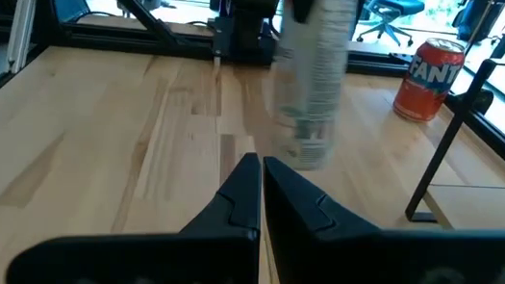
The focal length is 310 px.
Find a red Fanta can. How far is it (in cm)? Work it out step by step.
Pixel: (437, 64)
Edges: (409, 118), (448, 40)
Size in pixels = sqrt((448 - 409)**2 + (118 - 40)**2) = 87 px
Physical size ~ 12.8 cm
Depth = focal length * physical size / size in pixels = 310 * 12.8 / 87 = 45.6 cm
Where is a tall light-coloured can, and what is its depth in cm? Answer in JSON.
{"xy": [313, 45], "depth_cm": 23.4}
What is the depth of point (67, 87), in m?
0.465
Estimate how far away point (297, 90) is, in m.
0.234
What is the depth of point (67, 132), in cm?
38.4
